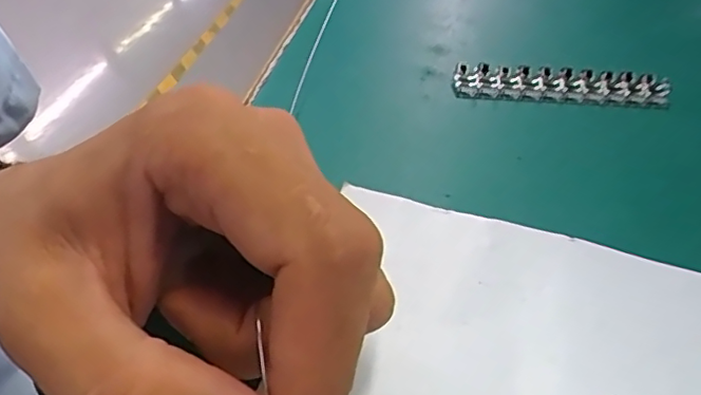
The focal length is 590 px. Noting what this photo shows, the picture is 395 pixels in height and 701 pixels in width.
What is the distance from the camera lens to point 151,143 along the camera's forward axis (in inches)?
4.76

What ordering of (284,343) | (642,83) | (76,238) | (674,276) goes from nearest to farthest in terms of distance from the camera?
(284,343) < (76,238) < (674,276) < (642,83)

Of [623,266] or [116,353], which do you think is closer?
[116,353]

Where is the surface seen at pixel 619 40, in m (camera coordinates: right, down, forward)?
(0.194, -0.113, 0.426)

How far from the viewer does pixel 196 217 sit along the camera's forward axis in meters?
0.122

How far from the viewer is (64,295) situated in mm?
120

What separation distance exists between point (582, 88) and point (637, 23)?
137 mm

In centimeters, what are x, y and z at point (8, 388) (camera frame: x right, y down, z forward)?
(-19.6, 10.9, 33.8)

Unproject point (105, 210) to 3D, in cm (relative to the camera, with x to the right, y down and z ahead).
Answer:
(-5.3, 0.3, 12.6)

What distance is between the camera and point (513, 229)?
0.220 meters

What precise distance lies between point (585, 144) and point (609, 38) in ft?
0.443

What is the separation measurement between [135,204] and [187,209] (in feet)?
0.039

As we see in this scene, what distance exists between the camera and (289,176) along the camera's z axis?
4.34 inches

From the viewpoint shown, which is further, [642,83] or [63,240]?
[642,83]

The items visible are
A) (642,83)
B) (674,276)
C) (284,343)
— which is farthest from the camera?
(642,83)

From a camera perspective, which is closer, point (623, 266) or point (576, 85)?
point (623, 266)

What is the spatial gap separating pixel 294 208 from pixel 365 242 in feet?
0.048

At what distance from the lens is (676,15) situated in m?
0.382

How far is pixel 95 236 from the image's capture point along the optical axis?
12.7 centimetres

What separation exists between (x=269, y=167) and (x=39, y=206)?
0.201ft

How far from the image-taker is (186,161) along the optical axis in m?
0.118

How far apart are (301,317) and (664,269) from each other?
16.5cm

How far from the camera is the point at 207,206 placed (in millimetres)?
117
